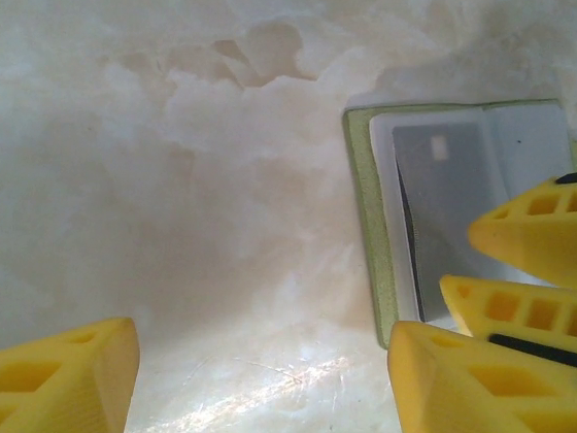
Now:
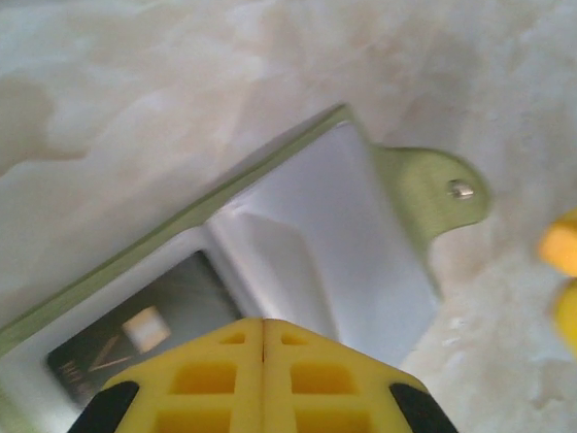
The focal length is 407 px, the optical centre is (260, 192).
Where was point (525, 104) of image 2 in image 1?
out of view
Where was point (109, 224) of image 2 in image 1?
[328, 129]
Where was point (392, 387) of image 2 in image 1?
on the gripper
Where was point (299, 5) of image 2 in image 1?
[454, 1]
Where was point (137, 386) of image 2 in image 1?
on the gripper
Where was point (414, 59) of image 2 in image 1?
[536, 54]
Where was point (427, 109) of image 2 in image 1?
[544, 96]
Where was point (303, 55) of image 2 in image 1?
[455, 37]
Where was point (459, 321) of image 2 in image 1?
hidden
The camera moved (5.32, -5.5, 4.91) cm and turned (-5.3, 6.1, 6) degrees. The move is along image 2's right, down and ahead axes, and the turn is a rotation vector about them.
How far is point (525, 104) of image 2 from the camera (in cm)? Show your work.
Match in image 1: out of view, so can't triangulate
Depth ≈ 24.4 cm
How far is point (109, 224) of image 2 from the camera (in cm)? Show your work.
Match in image 1: (328, 129)
Lens distortion: small
Corrected for the turn = (328, 129) rotated by (5.3, -6.1, -6) degrees = (276, 86)
Shift in x = 276 - 109 = 167 px
Pixels from centre = 276 - 260 = 16 px
Depth = (focal length × move right - pixels from centre × move ahead) / shift = (407 × 5.32 - 16 × 4.91) / 167 = (2165.24 - 78.56) / 167 = 2086.68 / 167 = 12.5 cm
